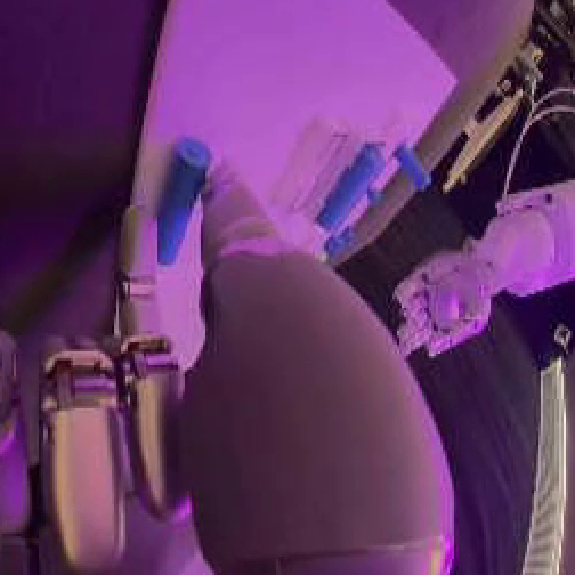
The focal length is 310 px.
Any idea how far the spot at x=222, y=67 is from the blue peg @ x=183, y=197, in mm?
44 mm.
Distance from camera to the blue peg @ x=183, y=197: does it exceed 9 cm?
Yes.
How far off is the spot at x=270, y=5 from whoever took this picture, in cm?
10.1 cm.
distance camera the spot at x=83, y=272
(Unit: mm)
124 mm.
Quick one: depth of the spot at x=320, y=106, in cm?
17.3 cm.
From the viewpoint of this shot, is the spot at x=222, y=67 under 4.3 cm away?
No.
